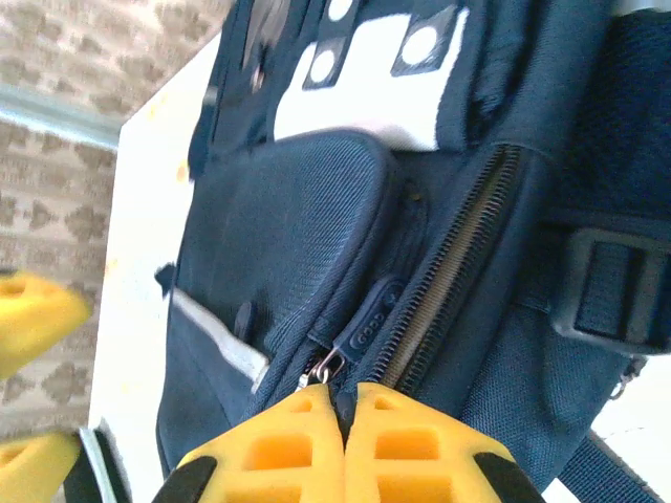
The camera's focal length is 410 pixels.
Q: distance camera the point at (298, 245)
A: around 15.6 cm
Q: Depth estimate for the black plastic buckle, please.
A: around 11.5 cm
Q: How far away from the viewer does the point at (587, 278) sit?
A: around 11.9 cm
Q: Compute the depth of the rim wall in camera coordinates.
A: I can't find the rim wall in this picture.
